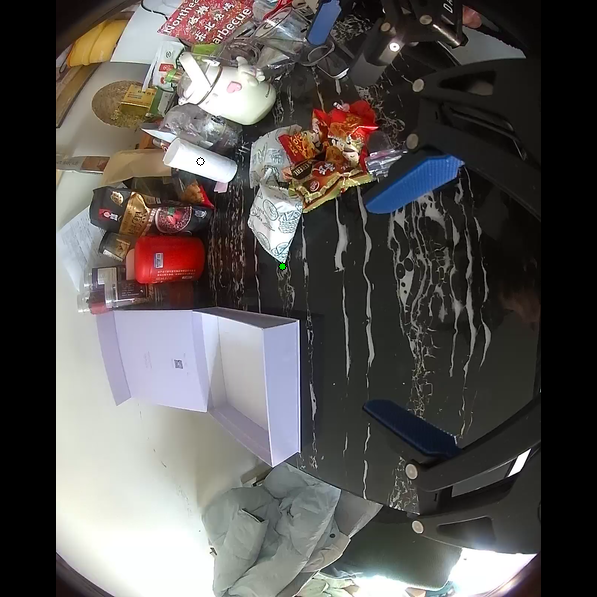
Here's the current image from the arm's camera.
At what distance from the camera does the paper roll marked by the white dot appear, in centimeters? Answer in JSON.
{"value_cm": 31}
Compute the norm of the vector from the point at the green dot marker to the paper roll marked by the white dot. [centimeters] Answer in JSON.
{"value_cm": 24}
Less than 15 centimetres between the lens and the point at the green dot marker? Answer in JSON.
{"value": false}
